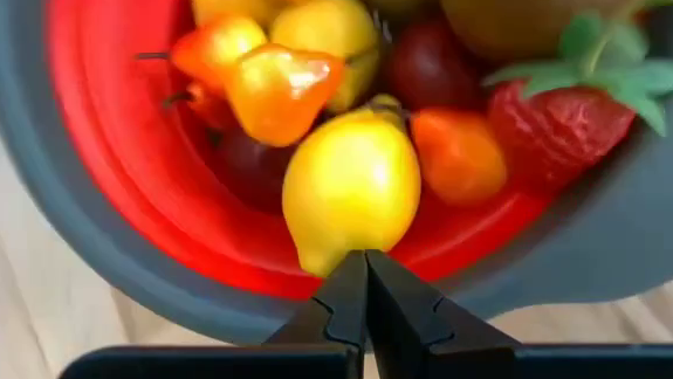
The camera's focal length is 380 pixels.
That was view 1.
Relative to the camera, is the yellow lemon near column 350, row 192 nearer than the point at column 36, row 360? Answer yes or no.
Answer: yes
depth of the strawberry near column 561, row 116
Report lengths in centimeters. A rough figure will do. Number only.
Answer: 10
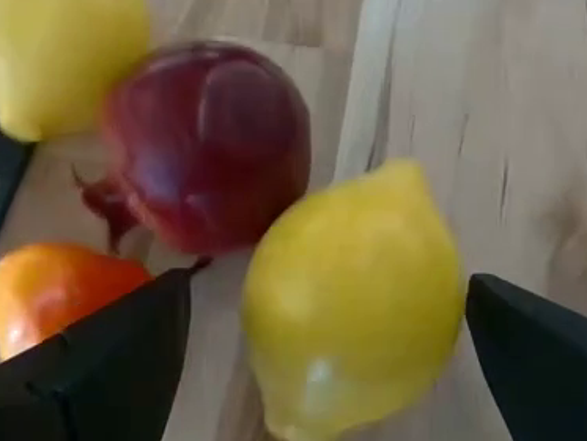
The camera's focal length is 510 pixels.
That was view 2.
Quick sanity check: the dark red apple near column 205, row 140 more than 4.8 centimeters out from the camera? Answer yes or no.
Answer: yes
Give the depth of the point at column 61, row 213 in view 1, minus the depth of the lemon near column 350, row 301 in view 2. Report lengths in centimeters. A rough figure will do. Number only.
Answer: 3
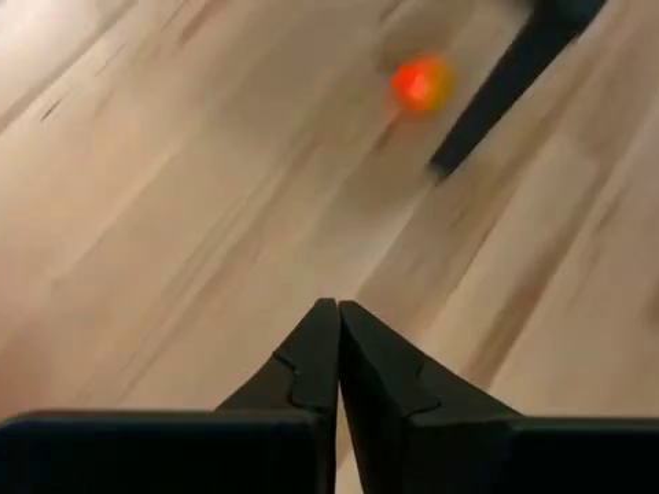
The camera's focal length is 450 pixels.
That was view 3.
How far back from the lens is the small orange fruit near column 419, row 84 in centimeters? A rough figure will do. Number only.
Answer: 27
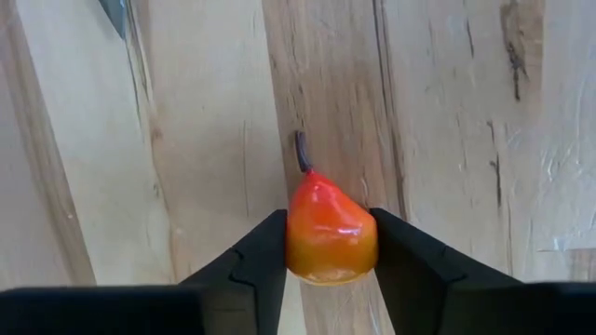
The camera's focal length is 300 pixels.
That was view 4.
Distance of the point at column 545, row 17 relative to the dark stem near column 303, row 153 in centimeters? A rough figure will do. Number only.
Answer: 8
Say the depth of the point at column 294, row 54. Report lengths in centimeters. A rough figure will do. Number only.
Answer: 10
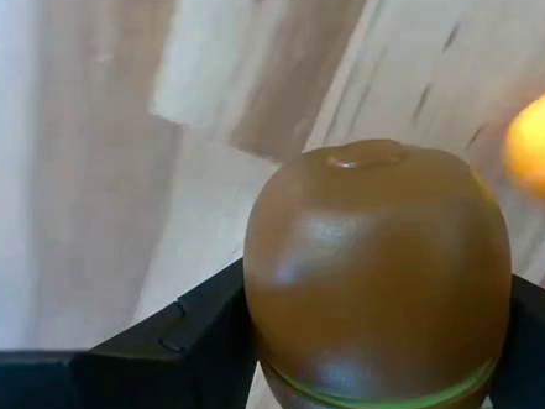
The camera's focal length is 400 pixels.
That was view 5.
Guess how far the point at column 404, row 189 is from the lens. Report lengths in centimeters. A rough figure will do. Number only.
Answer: 7
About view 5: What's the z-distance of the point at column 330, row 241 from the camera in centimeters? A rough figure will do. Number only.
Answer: 6
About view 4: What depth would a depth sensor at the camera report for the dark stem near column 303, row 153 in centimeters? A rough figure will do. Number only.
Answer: 11
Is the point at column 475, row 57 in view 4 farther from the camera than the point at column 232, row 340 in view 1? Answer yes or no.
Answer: no
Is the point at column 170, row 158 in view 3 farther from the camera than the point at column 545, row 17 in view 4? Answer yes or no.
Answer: yes
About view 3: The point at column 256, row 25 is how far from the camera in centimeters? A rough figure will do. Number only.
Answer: 29
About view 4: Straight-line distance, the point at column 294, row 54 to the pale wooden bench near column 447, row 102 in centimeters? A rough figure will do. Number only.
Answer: 5
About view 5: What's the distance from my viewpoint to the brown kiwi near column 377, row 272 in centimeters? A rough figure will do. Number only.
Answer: 6
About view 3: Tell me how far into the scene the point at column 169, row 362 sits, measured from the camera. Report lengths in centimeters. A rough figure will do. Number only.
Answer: 23
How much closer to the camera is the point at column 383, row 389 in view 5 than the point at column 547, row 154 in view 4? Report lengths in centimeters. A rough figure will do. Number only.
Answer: 3
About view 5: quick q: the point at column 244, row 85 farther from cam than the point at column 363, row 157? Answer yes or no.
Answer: yes
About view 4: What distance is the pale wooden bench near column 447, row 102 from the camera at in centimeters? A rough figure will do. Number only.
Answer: 10
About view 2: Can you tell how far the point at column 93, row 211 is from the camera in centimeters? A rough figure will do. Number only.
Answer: 14
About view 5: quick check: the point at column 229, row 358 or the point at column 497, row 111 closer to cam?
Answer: point at column 229, row 358
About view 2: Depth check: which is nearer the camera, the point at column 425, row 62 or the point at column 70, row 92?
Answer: point at column 70, row 92
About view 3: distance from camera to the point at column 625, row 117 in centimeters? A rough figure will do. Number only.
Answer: 31
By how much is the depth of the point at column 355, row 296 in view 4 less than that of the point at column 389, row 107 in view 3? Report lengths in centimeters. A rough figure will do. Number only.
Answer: 17
